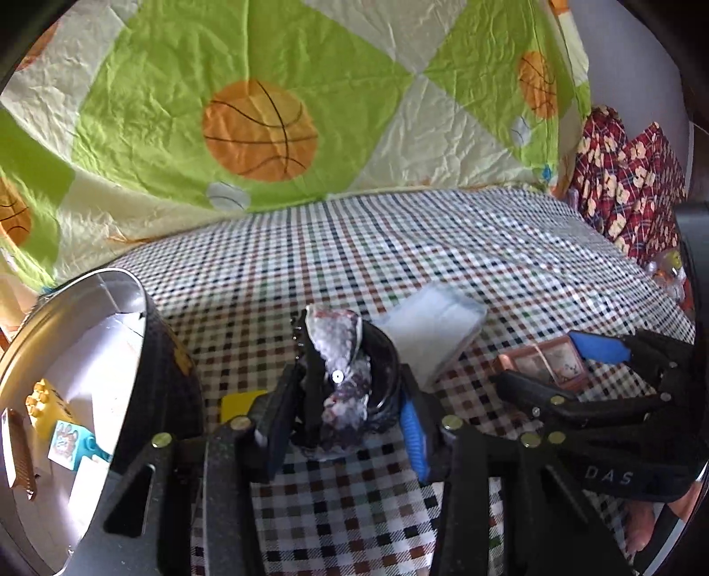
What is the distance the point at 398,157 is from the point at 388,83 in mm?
124

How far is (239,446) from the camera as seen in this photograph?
6.5 centimetres

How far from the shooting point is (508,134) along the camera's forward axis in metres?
0.378

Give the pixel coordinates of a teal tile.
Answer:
(66, 443)

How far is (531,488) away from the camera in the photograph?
0.044 metres

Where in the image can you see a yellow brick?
(44, 398)

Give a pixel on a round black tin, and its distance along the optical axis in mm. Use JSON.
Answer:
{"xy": [150, 354], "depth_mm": 104}

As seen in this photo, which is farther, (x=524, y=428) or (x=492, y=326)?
(x=492, y=326)

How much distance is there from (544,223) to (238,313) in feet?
1.496

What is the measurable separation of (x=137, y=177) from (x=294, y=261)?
284 mm

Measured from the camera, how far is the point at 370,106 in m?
0.312

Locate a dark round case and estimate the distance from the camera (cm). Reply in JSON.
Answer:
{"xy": [354, 377], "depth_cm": 10.0}

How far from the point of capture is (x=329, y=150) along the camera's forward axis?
345mm

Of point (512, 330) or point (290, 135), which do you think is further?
point (290, 135)

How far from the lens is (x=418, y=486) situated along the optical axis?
0.112 metres

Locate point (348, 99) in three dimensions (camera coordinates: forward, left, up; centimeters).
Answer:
(29.8, -0.2, 28.2)

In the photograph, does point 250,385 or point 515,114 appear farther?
point 515,114

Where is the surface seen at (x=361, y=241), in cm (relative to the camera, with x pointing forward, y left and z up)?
(30.6, -1.7, 7.1)

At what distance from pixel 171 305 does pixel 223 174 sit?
8.02 inches

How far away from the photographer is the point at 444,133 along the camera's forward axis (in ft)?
1.191

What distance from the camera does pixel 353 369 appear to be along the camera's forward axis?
10.2cm

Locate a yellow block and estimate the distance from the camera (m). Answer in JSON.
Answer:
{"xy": [236, 406], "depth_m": 0.129}
